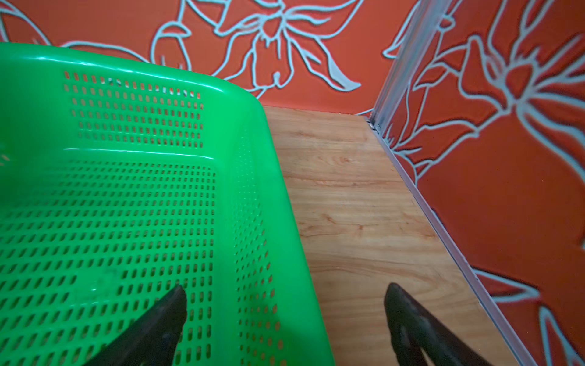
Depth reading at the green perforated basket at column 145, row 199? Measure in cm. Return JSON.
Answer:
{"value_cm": 22.7}
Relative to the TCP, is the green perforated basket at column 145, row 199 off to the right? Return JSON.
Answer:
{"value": false}
